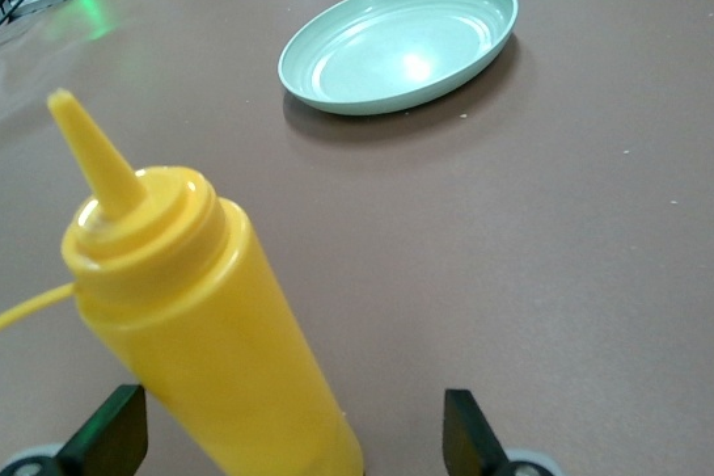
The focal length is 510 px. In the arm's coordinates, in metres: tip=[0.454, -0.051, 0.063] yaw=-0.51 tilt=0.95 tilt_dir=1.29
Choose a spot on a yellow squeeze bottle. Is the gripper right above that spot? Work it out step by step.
Yellow squeeze bottle: at (177, 290)
Where the gripper would land: (299, 399)
Offset right in the picture ≈ 0.003 m
Offset up in the picture ≈ -0.012 m (measured parallel to the ground, though from here the point appears above the landing spot)
Picture right, in the arm's axes = (cos(yaw), sin(yaw)) = (cos(-0.51), sin(-0.51)) = (0.873, -0.488)
Picture up, in the arm's axes = (-sin(yaw), cos(yaw)) = (0.488, 0.873)
Move = offset right · picture right + offset up · picture up = 0.003 · (0.873, -0.488) + (-0.012) · (0.488, 0.873) = (-0.003, -0.012) m
New position = tip + move = (0.454, -0.051) + (-0.003, -0.012) = (0.451, -0.063) m
Distance to move = √((-0.003)² + (-0.012)²) = 0.012 m
Lined up (within 0.02 m)? 0.012 < 0.02, so yes
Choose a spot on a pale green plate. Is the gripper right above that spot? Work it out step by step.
Pale green plate: at (398, 45)
Where the gripper would land: (299, 399)
Offset right in the picture ≈ 0.057 m
Offset up in the picture ≈ 0.337 m
Picture right, in the arm's axes = (cos(yaw), sin(yaw)) = (cos(-0.51), sin(-0.51)) = (0.873, -0.488)
Picture up, in the arm's axes = (-sin(yaw), cos(yaw)) = (0.488, 0.873)
Move = offset right · picture right + offset up · picture up = 0.057 · (0.873, -0.488) + 0.337 · (0.488, 0.873) = (0.214, 0.266) m
New position = tip + move = (0.454, -0.051) + (0.214, 0.266) = (0.668, 0.215) m
Distance to move = √(0.214² + 0.266²) = 0.341 m
Lined up (within 0.02 m)? 0.341 ≥ 0.02, so no
